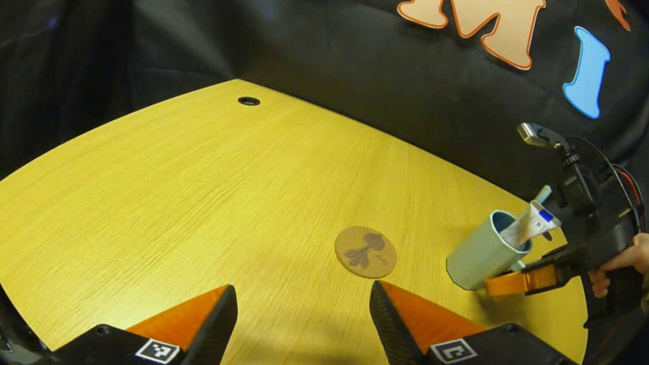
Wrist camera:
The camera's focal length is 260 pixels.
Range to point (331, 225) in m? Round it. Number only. 0.32
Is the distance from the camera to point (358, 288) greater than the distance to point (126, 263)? Yes.
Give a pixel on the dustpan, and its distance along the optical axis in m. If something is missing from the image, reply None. None
